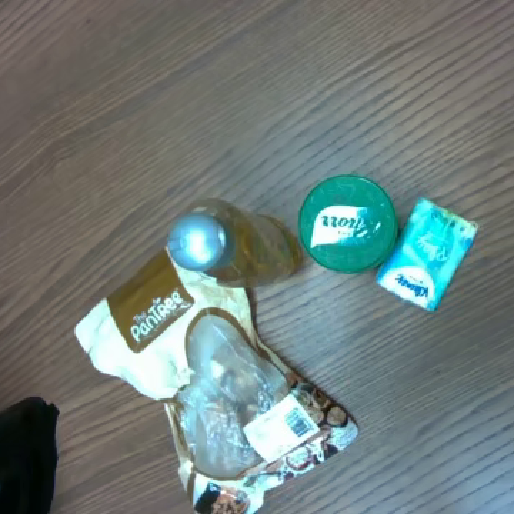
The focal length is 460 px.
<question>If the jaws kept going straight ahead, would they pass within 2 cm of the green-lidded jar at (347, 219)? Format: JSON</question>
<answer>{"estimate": false}</answer>
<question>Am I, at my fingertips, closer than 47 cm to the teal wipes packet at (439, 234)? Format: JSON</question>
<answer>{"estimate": true}</answer>
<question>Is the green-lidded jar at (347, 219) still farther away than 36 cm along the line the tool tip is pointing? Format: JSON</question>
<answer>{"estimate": false}</answer>
